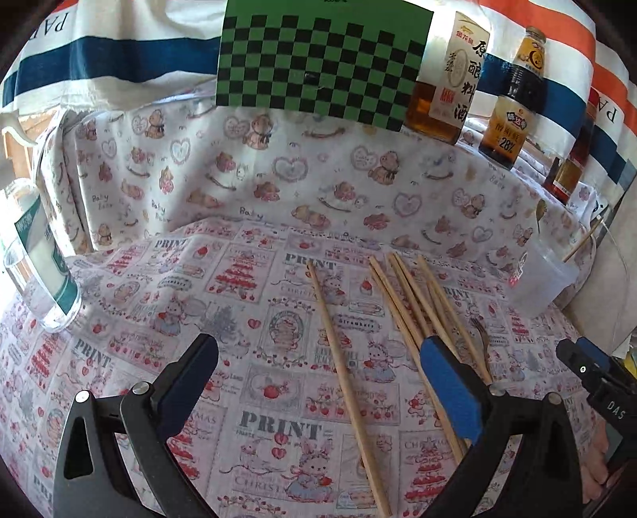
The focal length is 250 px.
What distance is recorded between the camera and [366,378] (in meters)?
0.172

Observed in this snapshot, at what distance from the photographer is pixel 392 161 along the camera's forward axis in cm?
22.7

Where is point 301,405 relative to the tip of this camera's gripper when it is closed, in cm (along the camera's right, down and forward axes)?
(-1.1, 6.1, 1.9)

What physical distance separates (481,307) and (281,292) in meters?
0.243

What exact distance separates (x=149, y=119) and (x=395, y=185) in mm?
294

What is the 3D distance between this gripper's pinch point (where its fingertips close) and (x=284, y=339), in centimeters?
6.6

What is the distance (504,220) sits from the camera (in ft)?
0.853

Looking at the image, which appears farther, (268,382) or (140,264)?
(140,264)

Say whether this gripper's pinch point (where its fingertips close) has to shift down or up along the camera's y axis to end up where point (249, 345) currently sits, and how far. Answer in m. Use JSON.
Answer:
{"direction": "down", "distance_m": 0.026}

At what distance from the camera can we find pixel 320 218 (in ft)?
0.945

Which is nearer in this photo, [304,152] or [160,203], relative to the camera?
[304,152]

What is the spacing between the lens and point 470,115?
0.253 meters

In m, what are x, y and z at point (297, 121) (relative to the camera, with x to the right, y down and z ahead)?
(-0.018, -0.138, 0.204)

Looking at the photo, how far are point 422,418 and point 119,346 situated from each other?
0.825 ft

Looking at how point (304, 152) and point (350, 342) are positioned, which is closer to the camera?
point (350, 342)

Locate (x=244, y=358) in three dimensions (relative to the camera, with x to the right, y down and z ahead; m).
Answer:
(-0.054, 0.068, 0.168)

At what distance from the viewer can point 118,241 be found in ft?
0.972

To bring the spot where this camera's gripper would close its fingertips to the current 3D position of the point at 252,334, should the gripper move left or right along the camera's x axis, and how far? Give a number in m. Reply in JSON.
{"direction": "left", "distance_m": 0.051}

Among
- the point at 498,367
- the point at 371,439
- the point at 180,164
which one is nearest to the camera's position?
the point at 371,439

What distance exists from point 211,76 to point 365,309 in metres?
0.329

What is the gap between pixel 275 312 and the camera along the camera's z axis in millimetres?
205

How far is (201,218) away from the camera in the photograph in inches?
11.26

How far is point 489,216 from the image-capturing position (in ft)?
0.855

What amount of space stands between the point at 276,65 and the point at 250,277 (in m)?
0.197

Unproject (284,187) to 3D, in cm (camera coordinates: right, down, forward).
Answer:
(-3.6, -8.6, 25.4)

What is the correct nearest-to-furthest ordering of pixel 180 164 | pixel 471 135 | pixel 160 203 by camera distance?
pixel 180 164
pixel 160 203
pixel 471 135

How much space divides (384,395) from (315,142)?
23.1 cm
